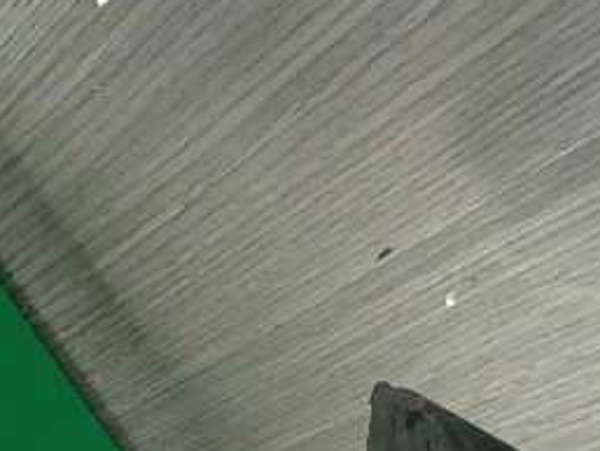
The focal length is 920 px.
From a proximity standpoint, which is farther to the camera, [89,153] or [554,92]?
[89,153]

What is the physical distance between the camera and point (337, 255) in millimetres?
211

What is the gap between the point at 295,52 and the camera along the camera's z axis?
0.645ft

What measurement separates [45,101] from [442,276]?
0.337 feet

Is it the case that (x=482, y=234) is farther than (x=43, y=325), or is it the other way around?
(x=43, y=325)

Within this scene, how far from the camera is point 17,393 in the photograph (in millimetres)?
227

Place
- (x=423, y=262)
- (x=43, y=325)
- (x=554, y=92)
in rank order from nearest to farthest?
1. (x=554, y=92)
2. (x=423, y=262)
3. (x=43, y=325)

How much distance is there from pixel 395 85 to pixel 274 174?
34 millimetres

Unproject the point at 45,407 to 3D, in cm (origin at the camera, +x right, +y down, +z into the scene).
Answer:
(-6.7, 4.8, 23.3)

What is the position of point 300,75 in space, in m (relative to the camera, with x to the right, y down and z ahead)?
(-0.001, -0.031, 0.198)

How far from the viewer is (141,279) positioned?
232mm

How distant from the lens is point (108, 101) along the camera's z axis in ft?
0.707

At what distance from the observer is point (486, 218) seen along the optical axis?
0.196 metres

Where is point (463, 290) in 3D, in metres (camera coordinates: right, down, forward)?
(0.034, 0.014, 0.204)

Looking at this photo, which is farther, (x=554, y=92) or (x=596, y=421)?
(x=596, y=421)

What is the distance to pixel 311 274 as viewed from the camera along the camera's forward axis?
215mm

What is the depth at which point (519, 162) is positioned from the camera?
190mm

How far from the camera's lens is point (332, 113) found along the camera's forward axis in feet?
0.652

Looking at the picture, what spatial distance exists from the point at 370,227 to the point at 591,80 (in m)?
0.053

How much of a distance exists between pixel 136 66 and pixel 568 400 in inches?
4.73

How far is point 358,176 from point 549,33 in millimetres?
47

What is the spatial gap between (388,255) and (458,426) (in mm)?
88

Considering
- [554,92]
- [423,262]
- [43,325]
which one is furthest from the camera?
[43,325]
